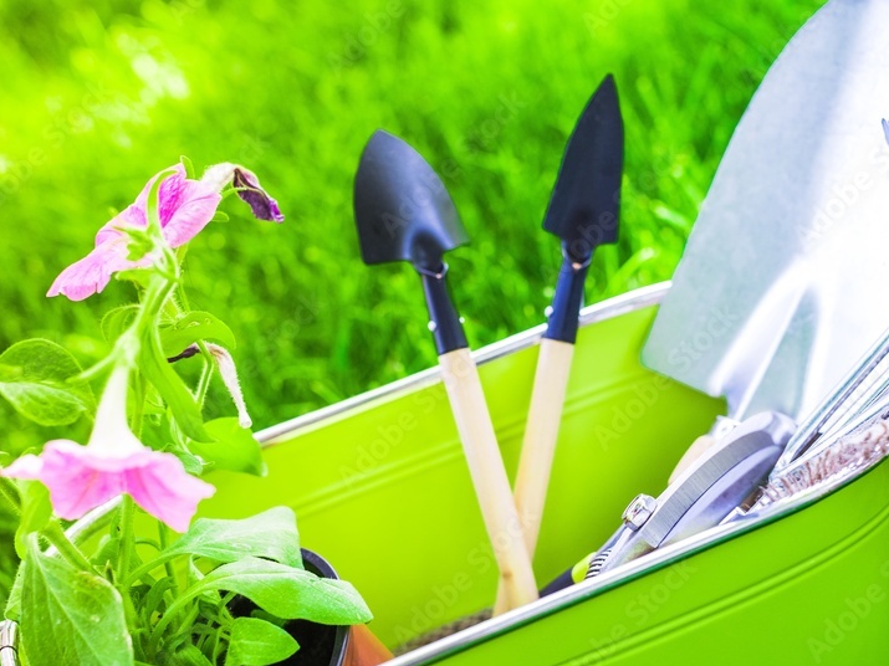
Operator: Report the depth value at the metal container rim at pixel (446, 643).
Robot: approximately 63.7 cm
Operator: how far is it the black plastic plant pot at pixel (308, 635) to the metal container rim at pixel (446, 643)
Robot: approximately 9.9 cm
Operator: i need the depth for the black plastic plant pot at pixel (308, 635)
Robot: approximately 71.8 cm
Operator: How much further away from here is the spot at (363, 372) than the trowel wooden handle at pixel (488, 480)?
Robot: approximately 30.5 cm
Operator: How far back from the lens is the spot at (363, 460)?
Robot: approximately 79.7 cm
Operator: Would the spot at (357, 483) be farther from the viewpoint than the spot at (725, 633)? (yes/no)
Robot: yes
